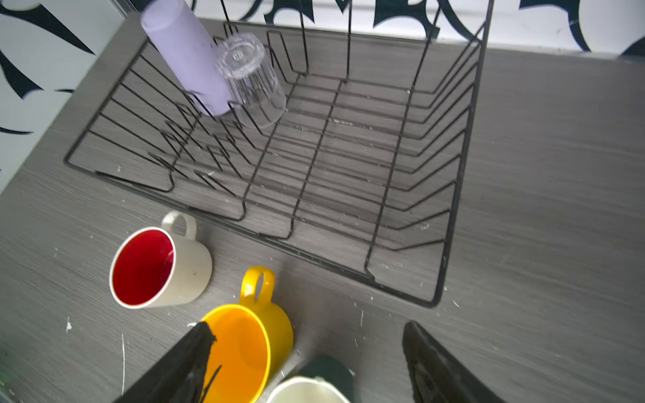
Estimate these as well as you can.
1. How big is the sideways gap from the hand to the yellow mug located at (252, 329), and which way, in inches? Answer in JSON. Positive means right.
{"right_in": -2.6}
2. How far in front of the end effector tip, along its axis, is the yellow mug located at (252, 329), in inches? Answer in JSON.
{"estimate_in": 4.9}
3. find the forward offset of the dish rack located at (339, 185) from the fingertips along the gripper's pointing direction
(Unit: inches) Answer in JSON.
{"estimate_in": 9.6}
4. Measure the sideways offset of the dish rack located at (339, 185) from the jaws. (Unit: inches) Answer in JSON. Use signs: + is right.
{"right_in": 1.9}
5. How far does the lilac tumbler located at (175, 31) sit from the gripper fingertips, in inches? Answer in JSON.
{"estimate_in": 13.5}
